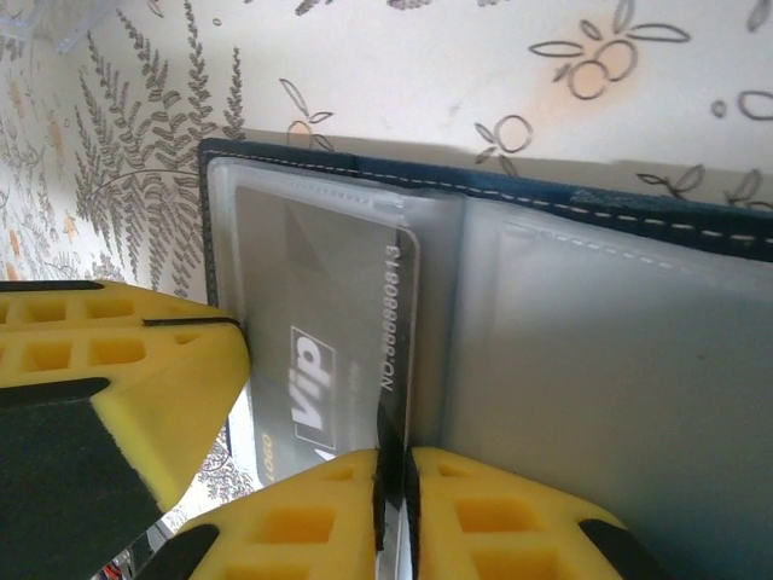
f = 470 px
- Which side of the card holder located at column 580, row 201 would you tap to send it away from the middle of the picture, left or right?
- left
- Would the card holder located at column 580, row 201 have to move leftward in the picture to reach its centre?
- yes
